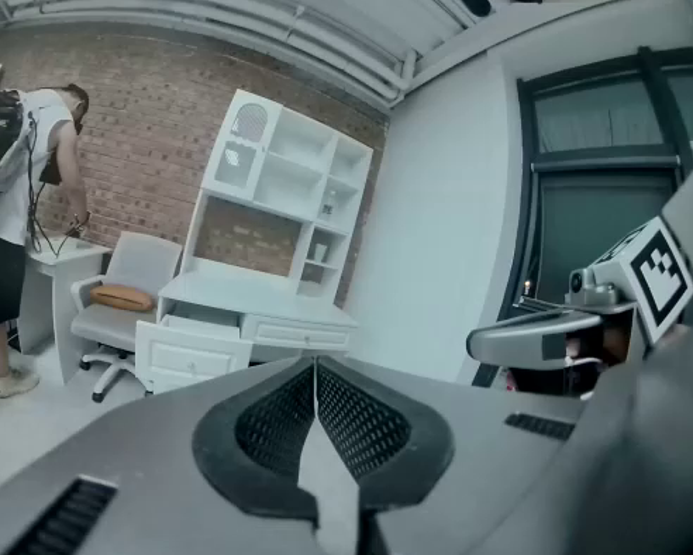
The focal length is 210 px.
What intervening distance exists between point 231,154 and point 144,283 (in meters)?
0.99

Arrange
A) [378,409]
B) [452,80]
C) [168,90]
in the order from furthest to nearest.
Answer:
[452,80] > [168,90] > [378,409]

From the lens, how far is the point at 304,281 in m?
1.56

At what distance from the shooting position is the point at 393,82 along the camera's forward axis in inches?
49.86

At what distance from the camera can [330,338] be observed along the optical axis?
1.12 m

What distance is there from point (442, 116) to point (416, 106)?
0.39 metres

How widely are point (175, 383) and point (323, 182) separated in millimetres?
1311

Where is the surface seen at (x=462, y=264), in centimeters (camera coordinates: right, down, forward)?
(62.4, -6.3, 109.8)

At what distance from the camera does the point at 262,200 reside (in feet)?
4.29

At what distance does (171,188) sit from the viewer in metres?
1.05

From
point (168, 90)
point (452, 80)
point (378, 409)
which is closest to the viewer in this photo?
point (378, 409)

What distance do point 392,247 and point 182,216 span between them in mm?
1505

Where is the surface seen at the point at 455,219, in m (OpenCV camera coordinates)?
(0.637, -0.325, 1.162)

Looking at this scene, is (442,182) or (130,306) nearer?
(130,306)

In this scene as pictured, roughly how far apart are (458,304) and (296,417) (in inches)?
46.06

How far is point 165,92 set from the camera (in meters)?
0.84

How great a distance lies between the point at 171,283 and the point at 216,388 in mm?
1065

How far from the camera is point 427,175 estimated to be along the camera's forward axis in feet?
4.49

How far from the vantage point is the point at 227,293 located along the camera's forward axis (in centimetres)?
97.2

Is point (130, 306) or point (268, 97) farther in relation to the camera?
point (268, 97)

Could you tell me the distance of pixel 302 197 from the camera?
57.16 inches

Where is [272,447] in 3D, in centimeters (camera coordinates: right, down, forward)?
(-2.5, 6.5, 6.7)
